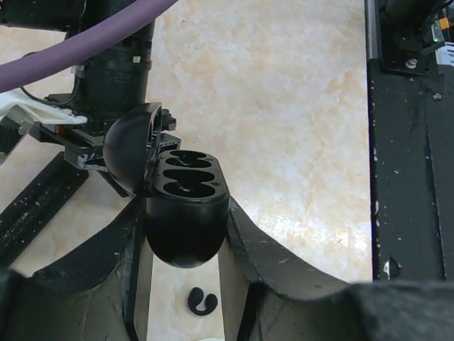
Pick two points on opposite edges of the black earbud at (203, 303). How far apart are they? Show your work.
Real span ≈ 2.6 cm
Endpoints: (188, 297), (214, 308)
Span in pixels = √((214 − 188)² + (308 − 297)²) = 28 px
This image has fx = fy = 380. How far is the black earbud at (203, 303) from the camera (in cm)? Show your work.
Depth = focal length × real span / span in pixels = 380 × 2.6 / 28 = 35.3 cm
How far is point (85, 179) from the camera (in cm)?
38.6
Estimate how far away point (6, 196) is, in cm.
39.2
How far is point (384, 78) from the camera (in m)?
0.477
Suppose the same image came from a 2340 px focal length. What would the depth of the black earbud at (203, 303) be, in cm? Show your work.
Depth = focal length × real span / span in pixels = 2340 × 2.6 / 28 = 217.3 cm
